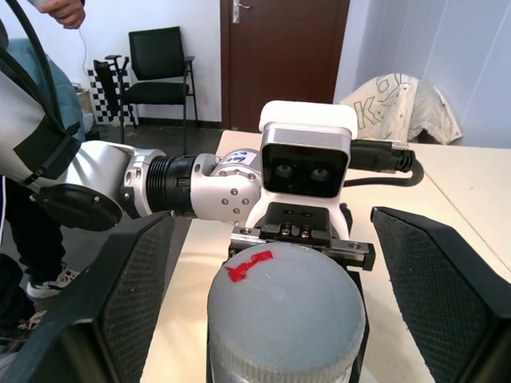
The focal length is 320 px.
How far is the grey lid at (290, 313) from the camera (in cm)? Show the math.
Real size ≈ 4.3 cm
Endpoints: (208, 313), (363, 313)
Apparent size = 363 − 208 = 155 px
Distance = focal length × real size / apparent size = 320 × 4.3 / 155 = 8.9 cm
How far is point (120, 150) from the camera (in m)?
0.278
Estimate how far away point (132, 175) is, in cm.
26.3
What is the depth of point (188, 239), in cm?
39.4
